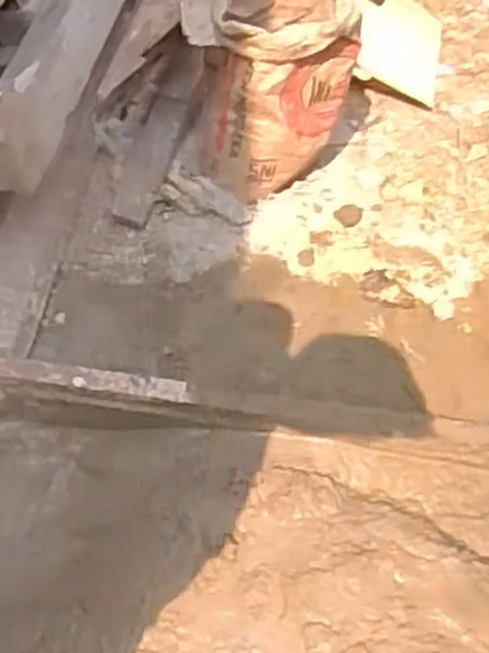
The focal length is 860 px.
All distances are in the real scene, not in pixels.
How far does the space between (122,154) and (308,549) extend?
1013 millimetres

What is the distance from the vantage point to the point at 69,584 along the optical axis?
4.311 ft

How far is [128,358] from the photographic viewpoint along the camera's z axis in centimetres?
162.7

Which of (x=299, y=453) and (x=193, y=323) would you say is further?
(x=193, y=323)

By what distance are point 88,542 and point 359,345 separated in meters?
0.637

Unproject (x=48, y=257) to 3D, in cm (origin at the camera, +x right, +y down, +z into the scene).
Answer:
(-39.8, -14.1, 170.7)

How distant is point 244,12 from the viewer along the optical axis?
1.809 meters

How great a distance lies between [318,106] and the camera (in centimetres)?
177.7

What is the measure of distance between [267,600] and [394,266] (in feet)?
2.716

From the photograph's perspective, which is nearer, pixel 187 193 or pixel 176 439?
pixel 176 439

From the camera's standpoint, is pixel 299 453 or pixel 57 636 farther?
pixel 299 453

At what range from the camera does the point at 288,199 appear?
1896 mm

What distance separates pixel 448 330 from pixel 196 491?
668 mm

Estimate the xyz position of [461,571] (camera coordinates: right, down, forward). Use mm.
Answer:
(316, 357, 1302)

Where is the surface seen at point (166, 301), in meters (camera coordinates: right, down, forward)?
(-0.158, -0.050, 1.712)

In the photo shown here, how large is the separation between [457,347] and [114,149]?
0.864 meters

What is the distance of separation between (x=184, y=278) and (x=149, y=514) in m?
0.543

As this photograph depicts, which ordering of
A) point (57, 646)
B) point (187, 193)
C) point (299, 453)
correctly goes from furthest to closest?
point (187, 193) > point (299, 453) > point (57, 646)

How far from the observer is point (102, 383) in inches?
56.49

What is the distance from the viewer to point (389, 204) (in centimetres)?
196.3

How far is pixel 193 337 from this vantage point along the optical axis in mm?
1677

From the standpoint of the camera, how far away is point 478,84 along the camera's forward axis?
226.5 centimetres

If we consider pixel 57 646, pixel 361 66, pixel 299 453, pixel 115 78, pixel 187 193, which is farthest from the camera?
pixel 361 66
